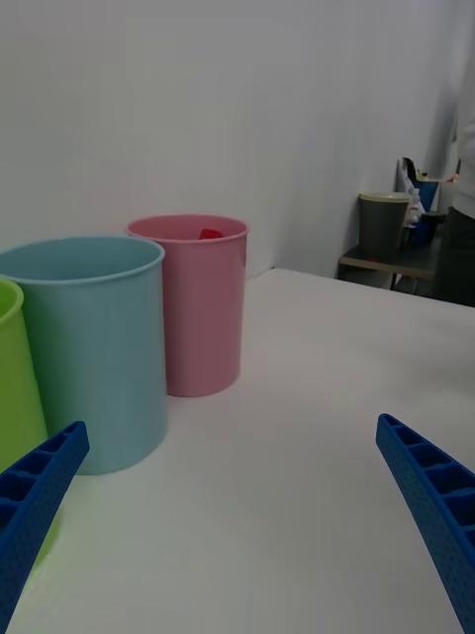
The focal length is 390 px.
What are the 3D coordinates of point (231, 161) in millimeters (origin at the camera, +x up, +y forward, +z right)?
(319, 788, -11)

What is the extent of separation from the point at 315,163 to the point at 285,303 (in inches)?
21.28

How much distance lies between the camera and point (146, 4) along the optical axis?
52.9cm

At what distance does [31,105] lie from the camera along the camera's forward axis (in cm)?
43.1

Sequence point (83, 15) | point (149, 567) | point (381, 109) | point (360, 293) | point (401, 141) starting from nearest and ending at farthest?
point (149, 567) → point (83, 15) → point (360, 293) → point (381, 109) → point (401, 141)

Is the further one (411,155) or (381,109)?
(411,155)

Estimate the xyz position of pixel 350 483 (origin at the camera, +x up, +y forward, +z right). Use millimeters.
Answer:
(-175, 412, 122)

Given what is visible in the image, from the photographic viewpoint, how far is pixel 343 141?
1.325m

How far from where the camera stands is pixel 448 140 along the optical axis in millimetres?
3836

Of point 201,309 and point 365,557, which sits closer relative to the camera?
point 365,557

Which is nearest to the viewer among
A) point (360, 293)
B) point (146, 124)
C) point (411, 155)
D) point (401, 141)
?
point (146, 124)

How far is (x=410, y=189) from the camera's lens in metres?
2.166

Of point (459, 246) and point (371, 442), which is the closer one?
point (371, 442)

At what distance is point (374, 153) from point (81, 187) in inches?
60.30

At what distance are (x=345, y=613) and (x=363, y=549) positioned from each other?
0.060 meters

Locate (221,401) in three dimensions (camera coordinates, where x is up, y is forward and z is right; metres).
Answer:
(-0.115, 0.541, -0.021)

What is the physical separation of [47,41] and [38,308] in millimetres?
321

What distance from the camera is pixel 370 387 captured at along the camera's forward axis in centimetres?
57.3

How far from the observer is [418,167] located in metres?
2.729

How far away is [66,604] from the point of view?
0.990ft

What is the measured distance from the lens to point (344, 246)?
5.342 feet

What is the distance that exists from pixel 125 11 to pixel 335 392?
589 millimetres

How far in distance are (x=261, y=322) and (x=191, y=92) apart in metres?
0.422
